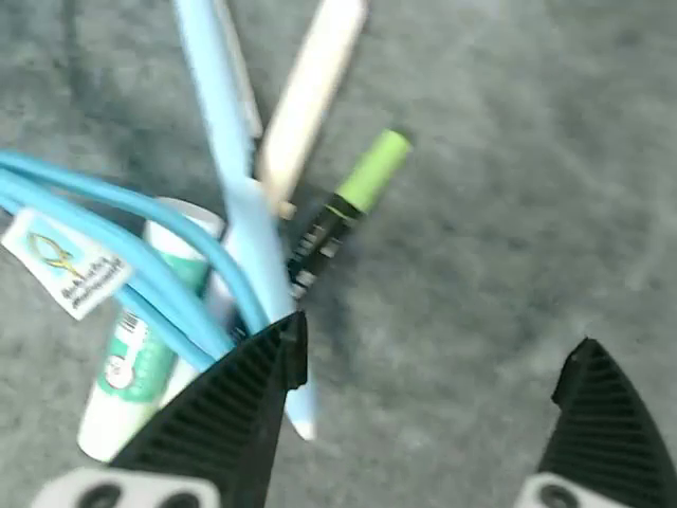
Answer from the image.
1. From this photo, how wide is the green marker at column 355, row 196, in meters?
0.011 meters, roughly.
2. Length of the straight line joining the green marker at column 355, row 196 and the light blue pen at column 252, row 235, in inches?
Around 1.3 inches, point to point.
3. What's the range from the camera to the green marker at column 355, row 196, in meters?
About 0.147 meters.
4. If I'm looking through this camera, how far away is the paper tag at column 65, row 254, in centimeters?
13.2 centimeters, roughly.
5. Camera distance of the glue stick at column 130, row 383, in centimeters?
Somewhere near 14.5 centimeters.
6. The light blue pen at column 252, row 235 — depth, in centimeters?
The camera is 13.9 centimeters from the light blue pen at column 252, row 235.
